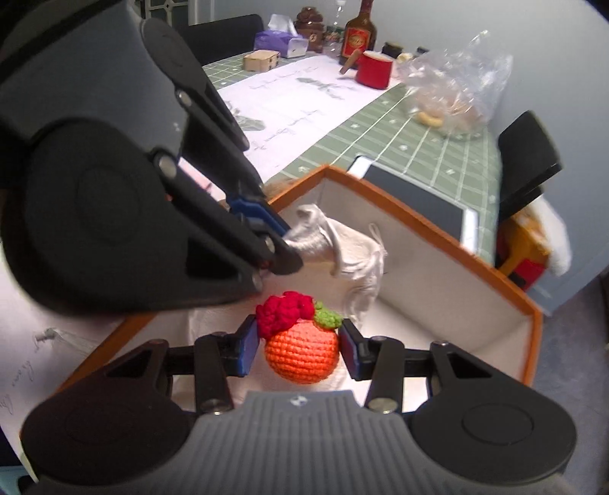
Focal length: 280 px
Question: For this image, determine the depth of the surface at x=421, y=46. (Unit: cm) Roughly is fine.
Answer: about 67 cm

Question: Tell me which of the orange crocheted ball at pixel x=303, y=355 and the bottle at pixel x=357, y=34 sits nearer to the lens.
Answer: the orange crocheted ball

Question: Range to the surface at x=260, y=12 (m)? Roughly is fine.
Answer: about 0.83 m

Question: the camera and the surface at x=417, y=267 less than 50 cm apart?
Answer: yes

